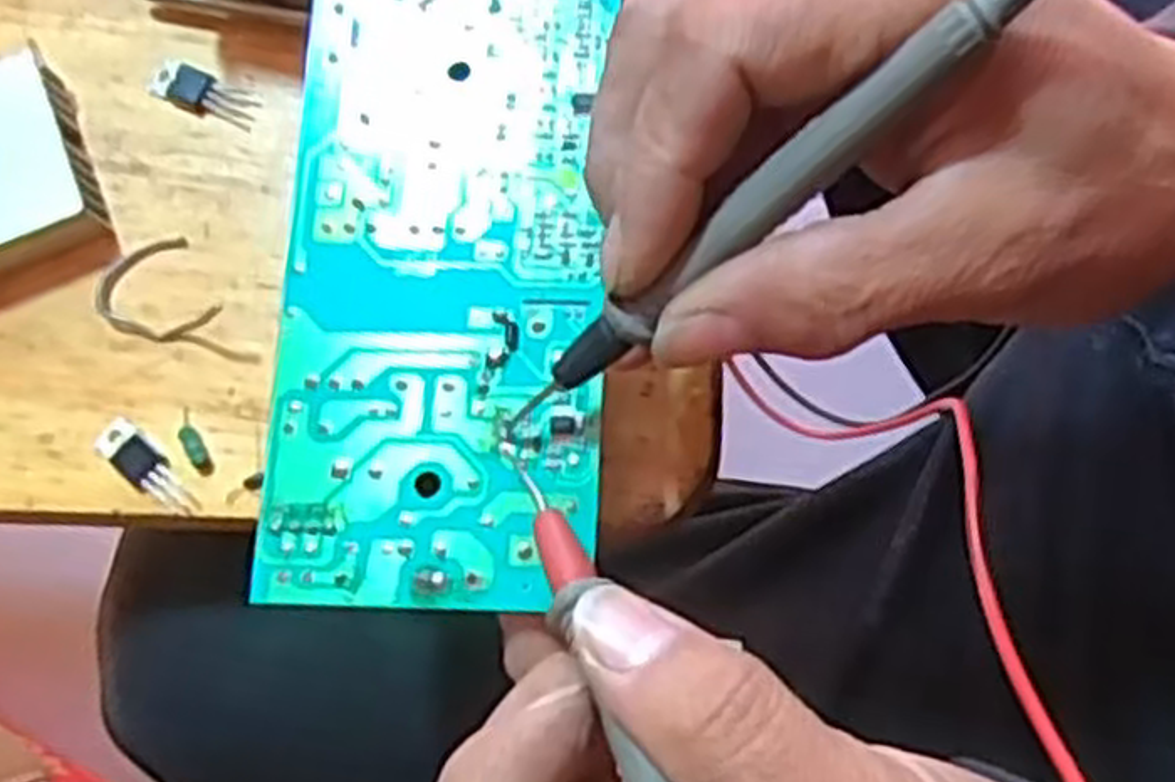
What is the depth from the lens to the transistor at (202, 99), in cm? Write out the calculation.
Edges: (155, 74), (255, 117)
True size across the view ≈ 2.9 cm
Size in pixels = √((255 - 155)² + (117 - 74)²) = 109 px
Focal length ≈ 1230 px
Depth = focal length · true size / size in pixels = 1230 · 2.9 / 109 = 32.7 cm
